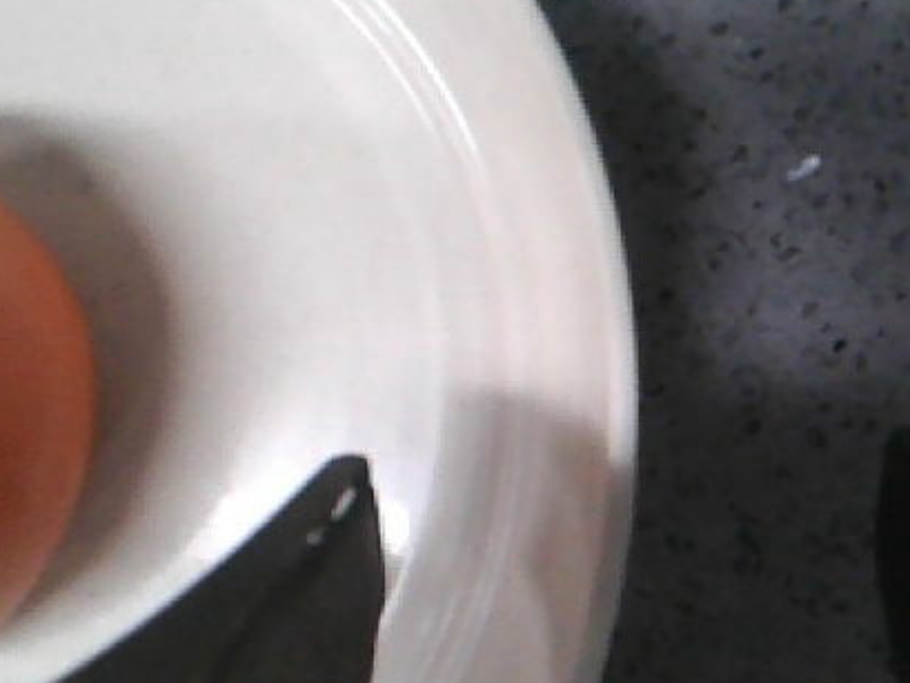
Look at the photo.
In the wrist image, what vertical offset does the plate near (230, 38) have from the end effector's pointing axis (inches)?
=> up 1.6 inches
how far ahead of the gripper tips is the plate near (230, 38) along its axis
Use inches.
=> 2.5 inches
sideways offset the plate near (230, 38) vs gripper
Use inches.
=> left 2.4 inches
